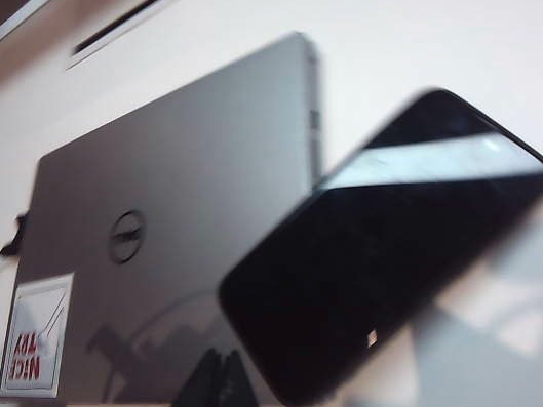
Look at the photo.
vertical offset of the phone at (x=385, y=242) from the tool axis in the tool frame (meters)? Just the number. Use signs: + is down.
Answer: 0.056
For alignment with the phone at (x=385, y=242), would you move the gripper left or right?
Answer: right
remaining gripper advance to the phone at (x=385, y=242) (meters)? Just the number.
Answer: 0.115
